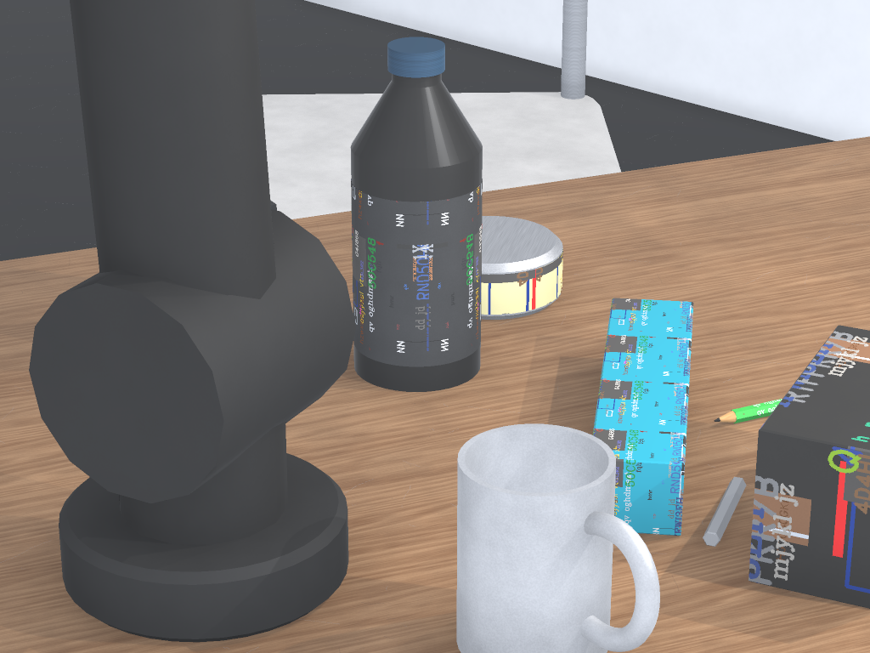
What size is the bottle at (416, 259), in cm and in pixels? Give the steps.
Real span ≈ 18.9 cm
Endpoints: (416, 36), (416, 391)
Span in pixels = 391 − 36 = 355 px
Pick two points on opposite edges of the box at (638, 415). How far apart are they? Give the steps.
Real span ≈ 4.4 cm
Endpoints: (596, 413), (686, 418)
Span in pixels = √((686 − 596)² + (418 − 413)²) = 90 px
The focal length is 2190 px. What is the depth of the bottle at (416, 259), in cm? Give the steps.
Depth = focal length × real span / span in pixels = 2190 × 18.9 / 355 = 116.6 cm
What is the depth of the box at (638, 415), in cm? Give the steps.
Depth = focal length × real span / span in pixels = 2190 × 4.4 / 90 = 107.1 cm
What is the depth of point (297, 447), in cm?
112.1
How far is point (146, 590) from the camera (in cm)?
93.9
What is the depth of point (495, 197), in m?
1.456
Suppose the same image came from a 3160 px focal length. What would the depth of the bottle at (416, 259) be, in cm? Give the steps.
Depth = focal length × real span / span in pixels = 3160 × 18.9 / 355 = 168.2 cm
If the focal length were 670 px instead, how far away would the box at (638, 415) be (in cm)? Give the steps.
Depth = focal length × real span / span in pixels = 670 × 4.4 / 90 = 32.8 cm
